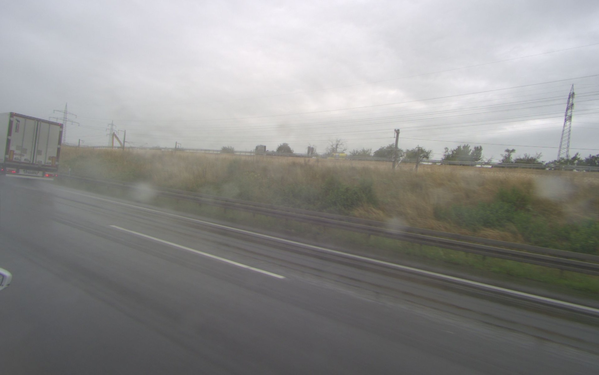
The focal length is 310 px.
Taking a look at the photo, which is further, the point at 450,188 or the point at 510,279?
the point at 450,188

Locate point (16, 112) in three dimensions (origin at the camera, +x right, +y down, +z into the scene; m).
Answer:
(-15.96, -4.49, 17.27)

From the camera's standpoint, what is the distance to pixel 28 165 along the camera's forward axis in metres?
17.9

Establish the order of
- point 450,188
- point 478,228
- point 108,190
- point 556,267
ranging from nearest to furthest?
point 556,267 → point 478,228 → point 450,188 → point 108,190

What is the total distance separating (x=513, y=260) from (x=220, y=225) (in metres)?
9.98

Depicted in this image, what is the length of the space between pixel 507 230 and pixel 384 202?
5.69 metres

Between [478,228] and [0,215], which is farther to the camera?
[0,215]

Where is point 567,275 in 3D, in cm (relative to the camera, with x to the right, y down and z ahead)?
(793, 226, 914)

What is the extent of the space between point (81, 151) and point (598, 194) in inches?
1127

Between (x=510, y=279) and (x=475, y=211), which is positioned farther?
(x=475, y=211)

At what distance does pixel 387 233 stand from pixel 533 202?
8.10 meters

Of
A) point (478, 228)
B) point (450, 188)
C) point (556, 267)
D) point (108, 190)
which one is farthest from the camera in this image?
point (108, 190)

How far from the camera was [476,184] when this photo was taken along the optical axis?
16.8 meters

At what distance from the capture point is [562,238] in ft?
39.3

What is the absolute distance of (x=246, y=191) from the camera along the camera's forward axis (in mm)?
18962

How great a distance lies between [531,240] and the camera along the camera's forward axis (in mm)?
12179

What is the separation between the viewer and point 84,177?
20.2m

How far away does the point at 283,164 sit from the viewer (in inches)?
959

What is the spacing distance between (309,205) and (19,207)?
54.7ft

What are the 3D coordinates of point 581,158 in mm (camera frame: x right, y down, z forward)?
(61076, -7758, 67142)

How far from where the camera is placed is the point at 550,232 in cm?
1230

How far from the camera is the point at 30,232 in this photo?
708 inches

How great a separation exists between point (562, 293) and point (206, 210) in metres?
14.8
